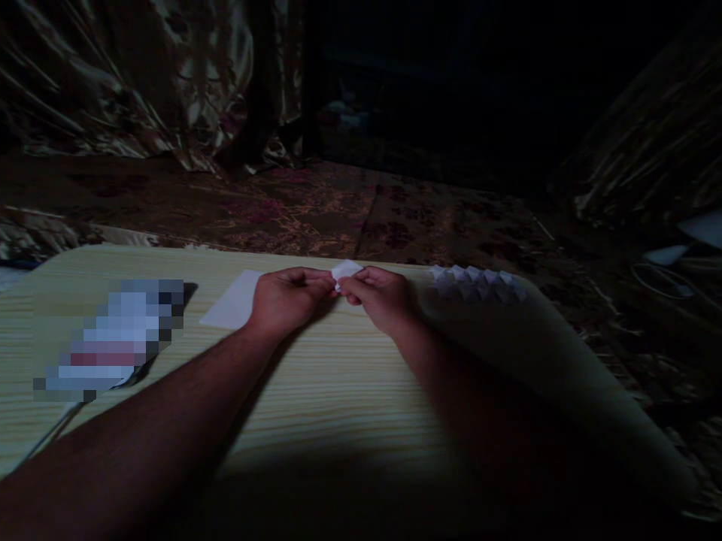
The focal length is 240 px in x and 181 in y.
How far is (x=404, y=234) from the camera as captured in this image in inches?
33.84

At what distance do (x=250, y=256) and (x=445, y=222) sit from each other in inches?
31.92

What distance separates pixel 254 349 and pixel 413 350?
16.7 cm

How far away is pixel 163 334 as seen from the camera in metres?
0.29

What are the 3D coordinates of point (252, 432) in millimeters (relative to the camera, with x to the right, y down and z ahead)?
(-100, 200, 215)

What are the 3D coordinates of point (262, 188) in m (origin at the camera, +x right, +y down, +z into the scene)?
(-0.383, -0.423, 0.918)

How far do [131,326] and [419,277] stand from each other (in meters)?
0.40

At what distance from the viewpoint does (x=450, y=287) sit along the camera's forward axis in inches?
16.40

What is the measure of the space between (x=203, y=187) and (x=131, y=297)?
788mm

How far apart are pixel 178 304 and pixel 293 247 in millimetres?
414

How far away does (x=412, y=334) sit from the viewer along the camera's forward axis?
0.27 metres

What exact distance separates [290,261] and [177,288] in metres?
0.16

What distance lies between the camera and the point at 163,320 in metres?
0.29

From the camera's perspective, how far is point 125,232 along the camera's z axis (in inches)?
24.95

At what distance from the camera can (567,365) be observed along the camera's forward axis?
0.32m

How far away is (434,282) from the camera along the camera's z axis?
16.56 inches

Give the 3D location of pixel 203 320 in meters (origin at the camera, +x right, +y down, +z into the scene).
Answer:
(-0.197, 0.084, 0.293)

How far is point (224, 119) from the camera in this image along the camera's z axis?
32.29 inches
